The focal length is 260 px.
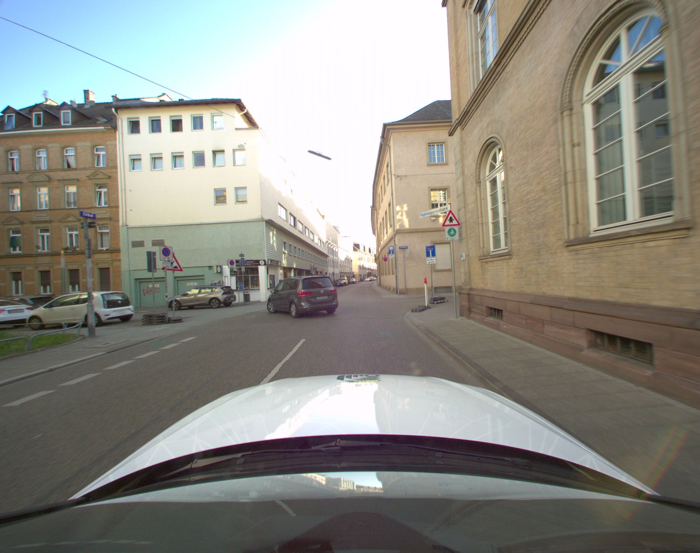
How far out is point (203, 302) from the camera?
16.8 m

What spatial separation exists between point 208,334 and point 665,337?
926 centimetres

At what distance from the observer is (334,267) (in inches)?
2547

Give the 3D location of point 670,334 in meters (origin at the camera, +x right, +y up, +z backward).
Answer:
(3.29, -0.61, -2.73)

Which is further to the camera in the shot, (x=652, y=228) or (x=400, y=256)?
(x=400, y=256)

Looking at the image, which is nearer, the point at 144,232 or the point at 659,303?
the point at 659,303

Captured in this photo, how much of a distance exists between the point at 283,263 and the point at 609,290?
23509mm

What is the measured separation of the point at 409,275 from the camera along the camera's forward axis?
20410 millimetres

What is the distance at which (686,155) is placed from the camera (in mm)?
2594

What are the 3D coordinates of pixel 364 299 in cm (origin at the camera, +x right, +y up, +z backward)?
(63, -154, -1646)

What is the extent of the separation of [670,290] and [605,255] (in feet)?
2.72

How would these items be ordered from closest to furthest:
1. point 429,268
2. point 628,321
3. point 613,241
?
point 628,321 → point 613,241 → point 429,268

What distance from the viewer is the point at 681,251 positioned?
8.75ft

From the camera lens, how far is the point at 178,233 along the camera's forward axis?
20.5 m

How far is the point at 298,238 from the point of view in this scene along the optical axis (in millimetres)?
29753

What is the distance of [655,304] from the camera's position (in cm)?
292

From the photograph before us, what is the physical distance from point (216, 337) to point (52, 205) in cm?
2526

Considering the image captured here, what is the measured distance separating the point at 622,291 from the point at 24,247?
34360 millimetres

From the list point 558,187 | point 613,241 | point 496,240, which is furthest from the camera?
point 496,240

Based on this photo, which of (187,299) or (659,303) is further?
(187,299)

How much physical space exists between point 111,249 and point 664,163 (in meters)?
28.7

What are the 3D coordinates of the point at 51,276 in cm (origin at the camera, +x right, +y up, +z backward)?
(-2395, -10, -2069)

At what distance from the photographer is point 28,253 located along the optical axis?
20.7m
